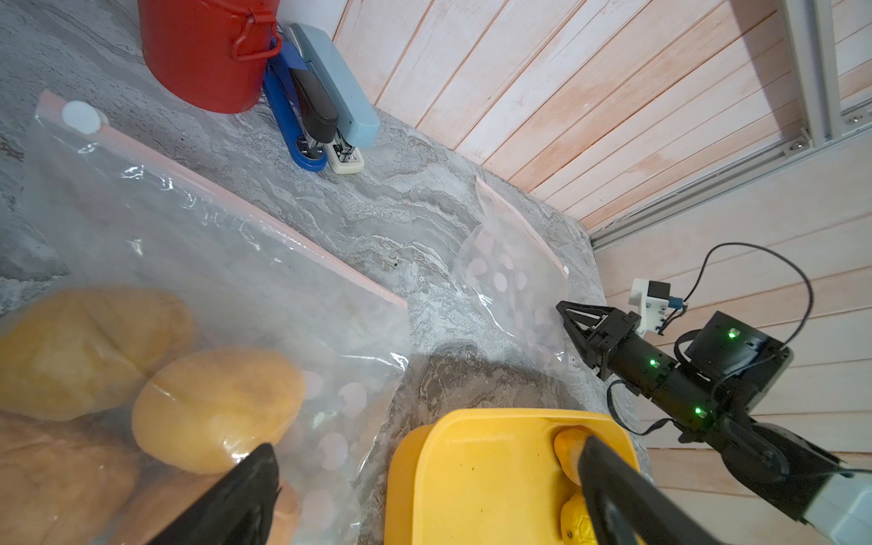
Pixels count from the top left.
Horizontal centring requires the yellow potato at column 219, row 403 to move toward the right.
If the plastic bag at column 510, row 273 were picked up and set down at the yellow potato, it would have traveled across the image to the left.
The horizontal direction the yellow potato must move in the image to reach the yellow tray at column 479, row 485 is right.
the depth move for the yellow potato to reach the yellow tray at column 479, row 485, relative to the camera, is farther
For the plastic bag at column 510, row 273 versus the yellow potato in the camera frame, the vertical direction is up.
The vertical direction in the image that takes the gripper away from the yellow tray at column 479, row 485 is up.
